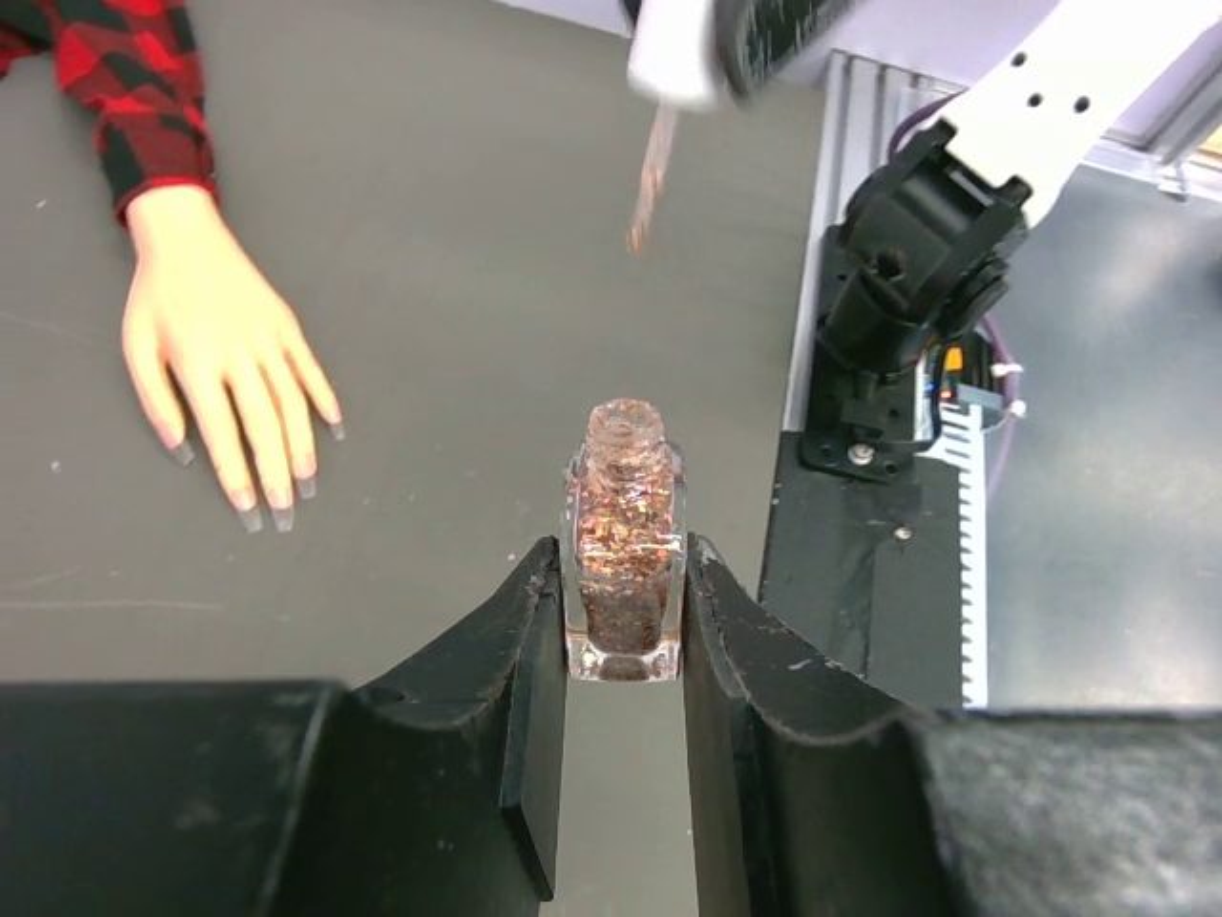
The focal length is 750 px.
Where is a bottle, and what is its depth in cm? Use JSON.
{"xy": [625, 495], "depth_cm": 11.7}
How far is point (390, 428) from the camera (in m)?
0.419
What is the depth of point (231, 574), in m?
0.370
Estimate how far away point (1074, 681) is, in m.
0.406
